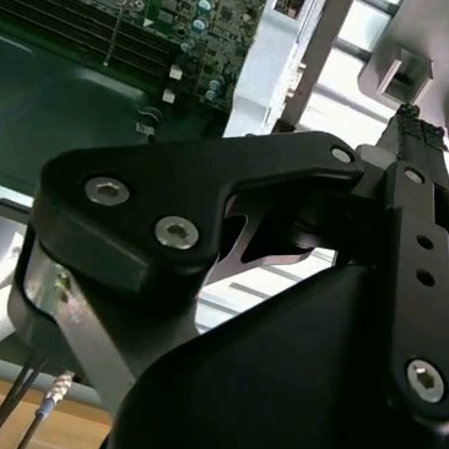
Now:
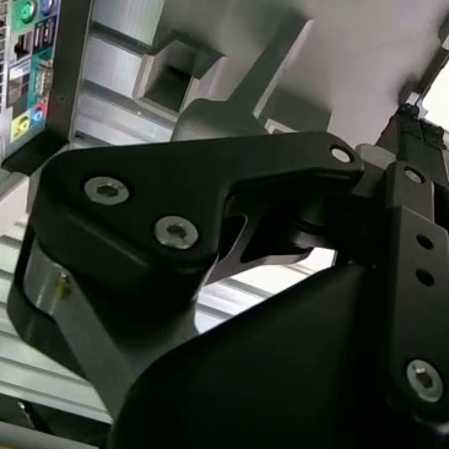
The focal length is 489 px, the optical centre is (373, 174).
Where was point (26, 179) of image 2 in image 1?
hidden
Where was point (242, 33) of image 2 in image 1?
out of view
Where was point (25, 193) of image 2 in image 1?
hidden
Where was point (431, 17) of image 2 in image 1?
out of view
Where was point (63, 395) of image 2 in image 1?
hidden
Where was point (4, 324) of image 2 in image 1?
hidden
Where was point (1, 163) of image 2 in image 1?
hidden
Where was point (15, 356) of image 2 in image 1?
hidden
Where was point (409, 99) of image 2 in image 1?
out of view
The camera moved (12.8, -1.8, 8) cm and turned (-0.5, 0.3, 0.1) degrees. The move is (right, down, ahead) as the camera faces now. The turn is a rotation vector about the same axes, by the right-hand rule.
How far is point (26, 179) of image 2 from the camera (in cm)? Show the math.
Match in image 1: hidden, so can't triangulate
Depth ≈ 27.0 cm
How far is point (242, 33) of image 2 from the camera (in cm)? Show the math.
Match in image 1: out of view, so can't triangulate
Depth ≈ 27.7 cm
